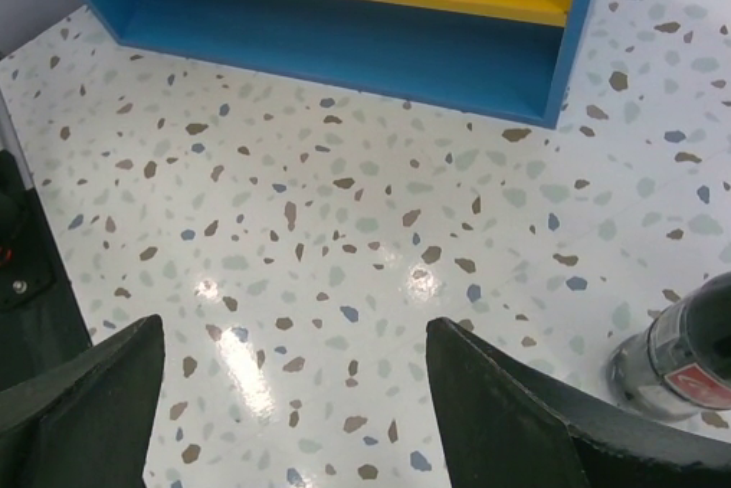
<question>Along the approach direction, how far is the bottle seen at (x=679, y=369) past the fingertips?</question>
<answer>6.2 centimetres</answer>
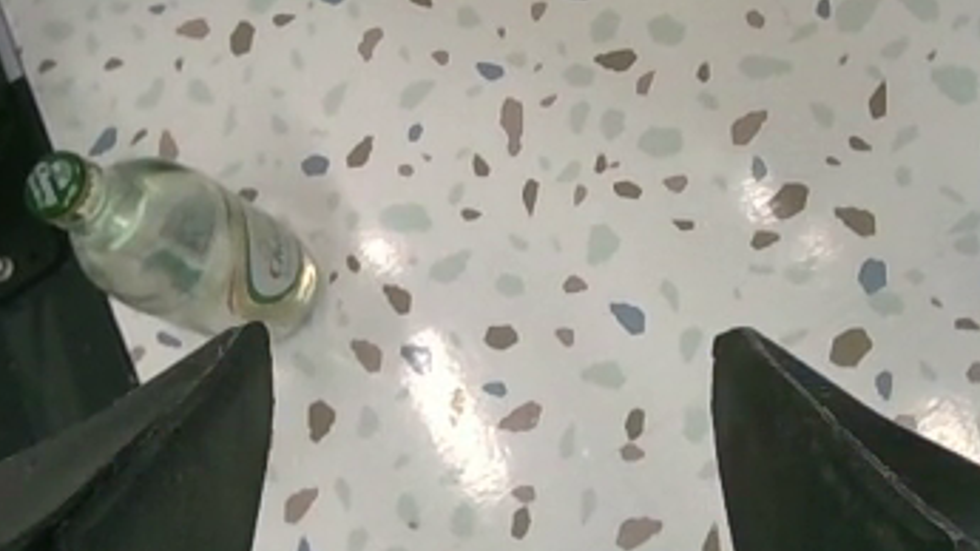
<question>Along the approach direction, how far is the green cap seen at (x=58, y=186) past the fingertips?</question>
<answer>19.3 centimetres</answer>
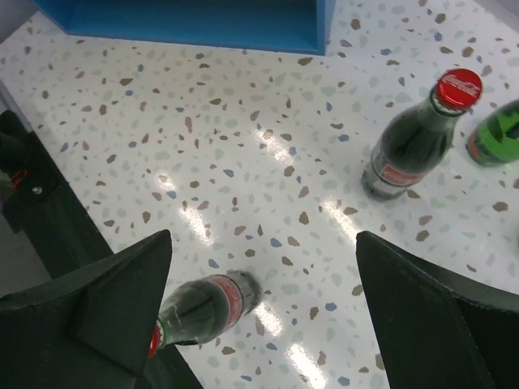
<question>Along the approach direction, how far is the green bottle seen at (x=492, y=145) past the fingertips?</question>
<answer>22.4 centimetres</answer>
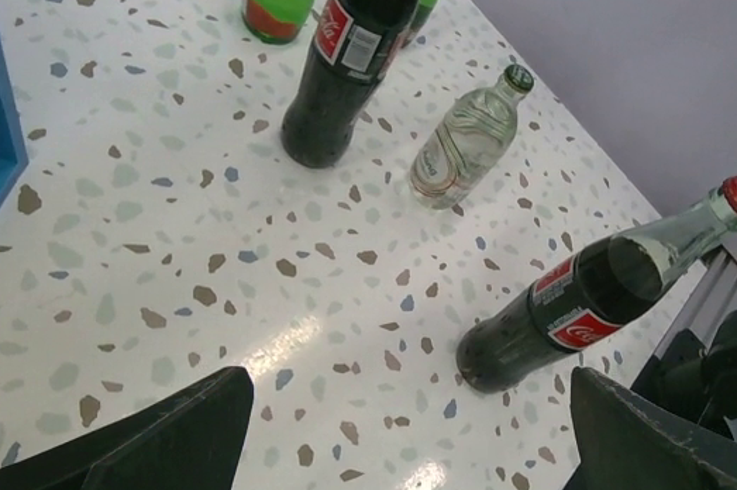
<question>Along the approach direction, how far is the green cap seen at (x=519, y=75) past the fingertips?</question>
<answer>34.7 centimetres</answer>
